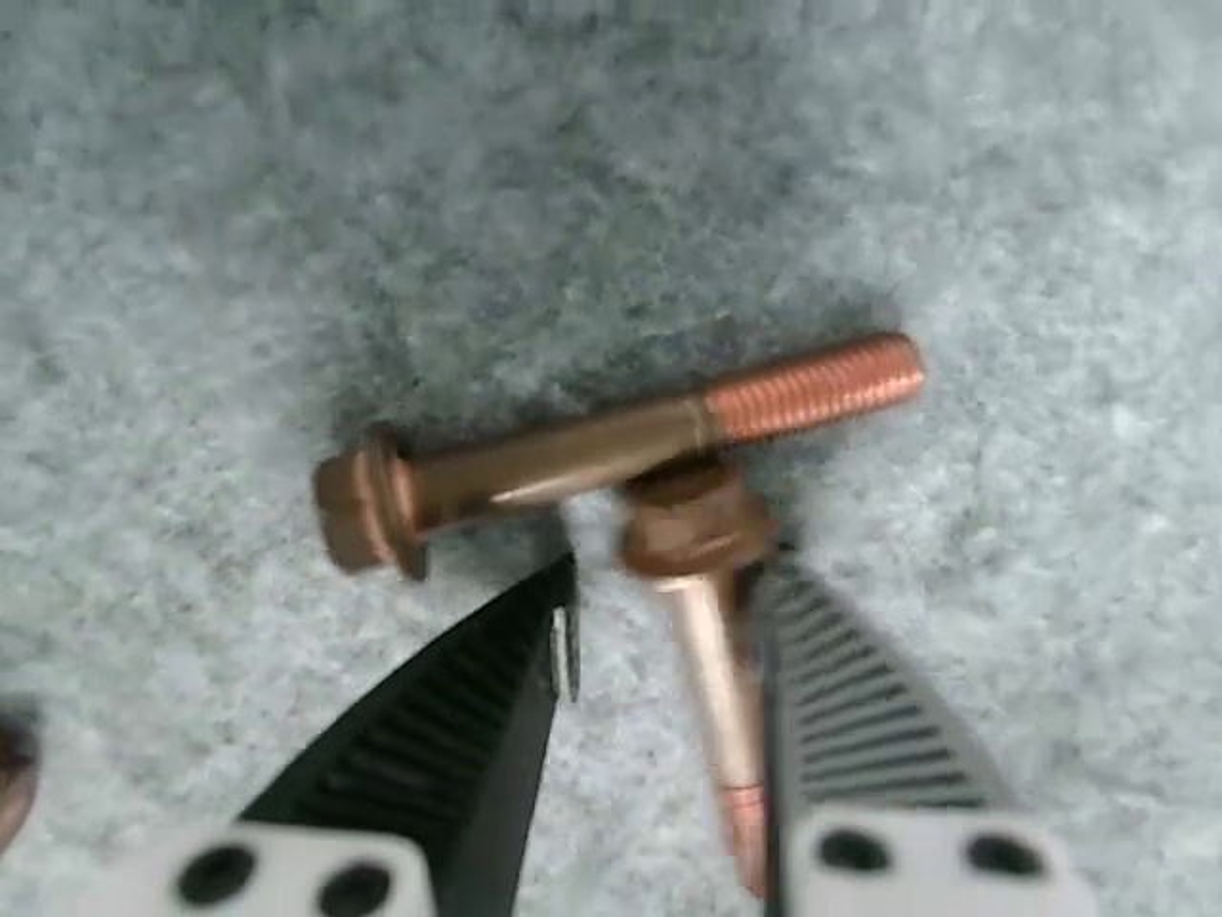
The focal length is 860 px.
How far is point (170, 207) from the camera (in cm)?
9.6
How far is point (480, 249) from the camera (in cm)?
10.1
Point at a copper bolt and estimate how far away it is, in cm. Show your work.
Pixel: (379, 497)
Edge pixels: (322, 515), (818, 425)
Size in pixels = √((818 − 322)² + (515 − 425)²) = 504 px
Actual size ≈ 6.0 cm
Distance = focal length × actual size ÷ size in pixels = 860 × 6.0 ÷ 504 = 10.2 cm
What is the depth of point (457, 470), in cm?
10.0
